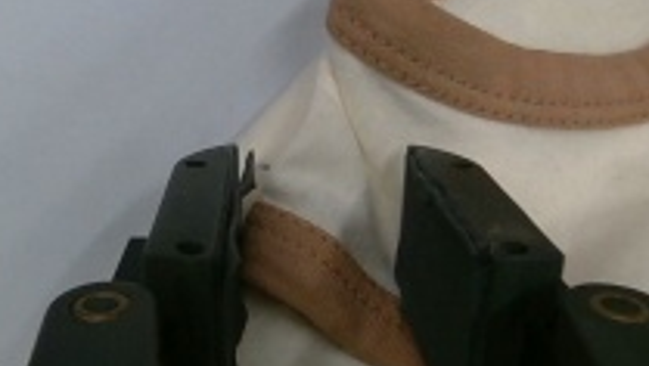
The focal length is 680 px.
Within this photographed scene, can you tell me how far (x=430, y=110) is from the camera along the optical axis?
4.21 inches

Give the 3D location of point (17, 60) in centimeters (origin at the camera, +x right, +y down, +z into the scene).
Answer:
(-5.6, -2.2, 12.0)

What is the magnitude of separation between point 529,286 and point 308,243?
3.3 centimetres

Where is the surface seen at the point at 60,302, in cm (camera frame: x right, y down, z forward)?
(-2.8, 1.3, 6.9)

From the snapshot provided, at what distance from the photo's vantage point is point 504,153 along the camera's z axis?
0.106 metres

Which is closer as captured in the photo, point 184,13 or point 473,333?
point 473,333

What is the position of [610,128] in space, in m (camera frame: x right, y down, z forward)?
(0.044, -0.008, 0.109)

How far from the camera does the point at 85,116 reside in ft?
0.386

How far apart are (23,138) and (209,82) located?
34mm

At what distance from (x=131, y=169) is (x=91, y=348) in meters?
0.056

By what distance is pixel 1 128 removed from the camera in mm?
116

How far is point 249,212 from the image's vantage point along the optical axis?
97 mm

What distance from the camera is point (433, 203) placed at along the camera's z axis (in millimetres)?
86

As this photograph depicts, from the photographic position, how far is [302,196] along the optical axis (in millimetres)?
101

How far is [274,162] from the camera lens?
102mm

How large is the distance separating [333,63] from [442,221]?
0.121 feet

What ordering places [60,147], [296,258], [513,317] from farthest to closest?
[60,147], [296,258], [513,317]

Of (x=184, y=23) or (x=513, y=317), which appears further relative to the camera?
(x=184, y=23)

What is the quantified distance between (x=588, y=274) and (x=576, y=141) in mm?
21

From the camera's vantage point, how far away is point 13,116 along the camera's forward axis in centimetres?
11.7

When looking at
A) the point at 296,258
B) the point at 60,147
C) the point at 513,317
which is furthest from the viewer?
the point at 60,147
